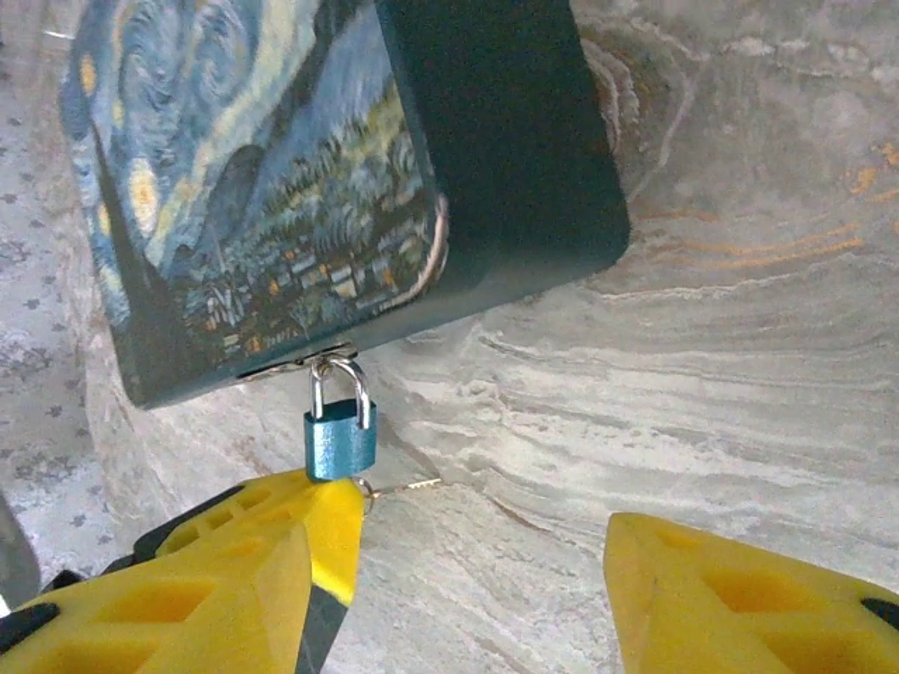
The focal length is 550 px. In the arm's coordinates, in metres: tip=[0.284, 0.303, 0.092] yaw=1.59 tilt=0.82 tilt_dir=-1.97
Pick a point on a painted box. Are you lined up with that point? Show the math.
Painted box: pixel (313, 176)
Spot straight below the gripper: (653, 437)
Offset right in the image ≈ -0.035 m
Offset up in the image ≈ 0.065 m
Image right, in the arm's axes = (cos(yaw), sin(yaw)) = (cos(1.59), sin(1.59)) = (-0.019, 1.000)
Image up, in the arm's axes = (-sin(yaw), cos(yaw)) = (-1.000, -0.019)
Move = offset right × image right + offset up × image up = -0.035 × (-0.019, 1.000) + 0.065 × (-1.000, -0.019) = (-0.064, -0.036) m
Target = tip + move = (0.284, 0.303) + (-0.064, -0.036) = (0.220, 0.267) m
Distance to move = √((-0.064)² + (-0.036)²) = 0.073 m
Lined up (within 0.02 m)? 0.073 ≥ 0.02, so no
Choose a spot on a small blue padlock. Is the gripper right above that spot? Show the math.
Small blue padlock: pixel (342, 428)
Spot straight below the gripper: (653, 437)
Offset right in the image ≈ -0.088 m
Offset up in the image ≈ -0.006 m
Image right, in the arm's axes = (cos(yaw), sin(yaw)) = (cos(1.59), sin(1.59)) = (-0.019, 1.000)
Image up, in the arm's axes = (-sin(yaw), cos(yaw)) = (-1.000, -0.019)
Move = offset right × image right + offset up × image up = -0.088 × (-0.019, 1.000) + (-0.006) × (-1.000, -0.019) = (0.008, -0.088) m
Target = tip + move = (0.284, 0.303) + (0.008, -0.088) = (0.292, 0.215) m
Distance to move = √(0.008² + (-0.088)²) = 0.088 m
Lined up (within 0.02 m)? 0.088 ≥ 0.02, so no
